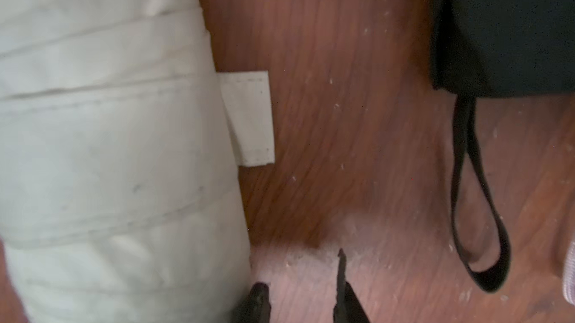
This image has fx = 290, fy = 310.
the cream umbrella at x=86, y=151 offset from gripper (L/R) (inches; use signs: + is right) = -2
